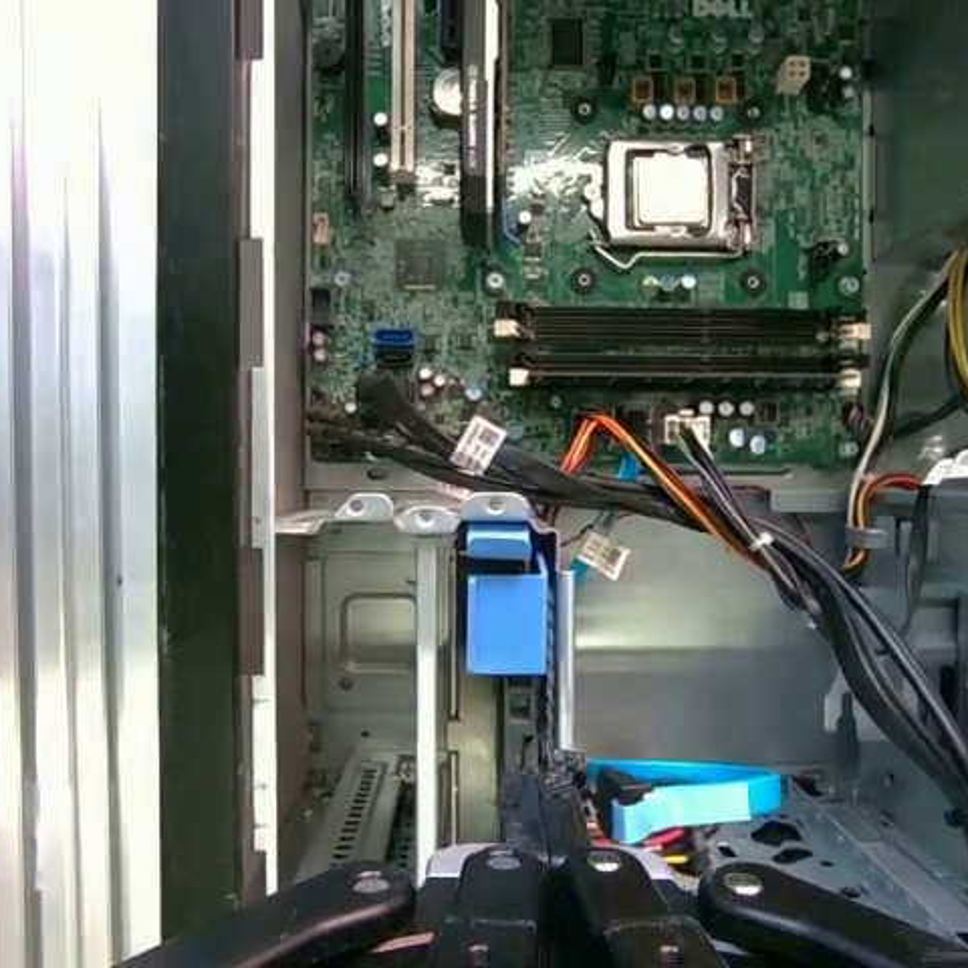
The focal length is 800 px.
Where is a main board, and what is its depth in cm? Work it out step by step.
Pixel: (585, 202)
Opposite edges: (309, 234), (862, 234)
Apparent span = 862 − 309 = 553 px
Actual span ≈ 24.4 cm
Distance from the camera = focal length × actual span / apparent span = 800 × 24.4 / 553 = 35.3 cm
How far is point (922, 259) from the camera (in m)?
0.355
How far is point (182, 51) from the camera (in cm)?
18.8
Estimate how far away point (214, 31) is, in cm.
18.9
